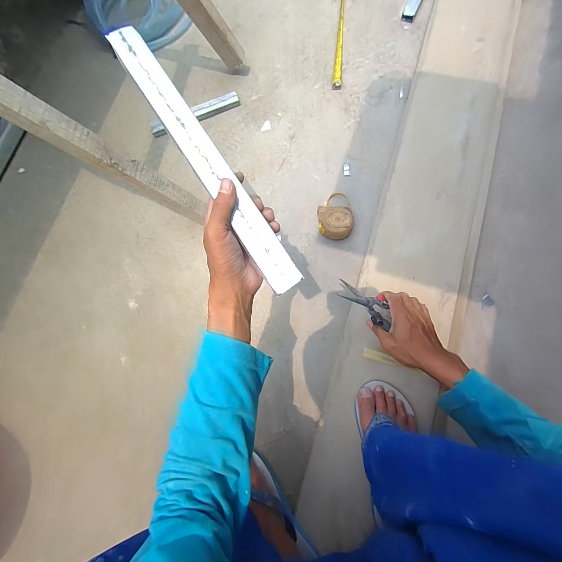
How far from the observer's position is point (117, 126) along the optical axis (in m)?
0.714

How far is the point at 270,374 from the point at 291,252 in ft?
0.927

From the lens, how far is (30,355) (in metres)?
0.572

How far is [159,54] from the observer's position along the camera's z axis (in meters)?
0.798

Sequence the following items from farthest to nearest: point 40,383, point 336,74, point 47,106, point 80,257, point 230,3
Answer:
point 230,3 → point 336,74 → point 80,257 → point 40,383 → point 47,106

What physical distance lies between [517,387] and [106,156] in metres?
0.896

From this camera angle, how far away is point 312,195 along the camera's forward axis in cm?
61.7

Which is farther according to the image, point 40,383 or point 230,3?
point 230,3

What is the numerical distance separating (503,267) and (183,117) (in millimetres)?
687

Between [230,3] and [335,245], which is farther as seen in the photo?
[230,3]

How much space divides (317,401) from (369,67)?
928 mm

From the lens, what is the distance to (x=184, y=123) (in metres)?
0.276

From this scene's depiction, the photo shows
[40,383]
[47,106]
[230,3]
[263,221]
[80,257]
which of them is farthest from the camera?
[230,3]

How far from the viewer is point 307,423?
502 millimetres

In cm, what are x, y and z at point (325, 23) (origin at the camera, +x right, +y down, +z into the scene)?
(14.3, -82.4, 77.8)

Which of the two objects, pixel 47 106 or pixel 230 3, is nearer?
pixel 47 106

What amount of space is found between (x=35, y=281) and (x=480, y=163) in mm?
1157

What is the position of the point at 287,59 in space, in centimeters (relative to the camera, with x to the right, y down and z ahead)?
(2.1, -68.4, 75.0)

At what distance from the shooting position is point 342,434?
0.463 meters

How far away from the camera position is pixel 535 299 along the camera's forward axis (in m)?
0.526

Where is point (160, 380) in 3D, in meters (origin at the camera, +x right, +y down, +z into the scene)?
(-0.272, 0.224, 0.549)

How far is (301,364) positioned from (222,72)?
88.1 centimetres

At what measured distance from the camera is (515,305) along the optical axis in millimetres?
525
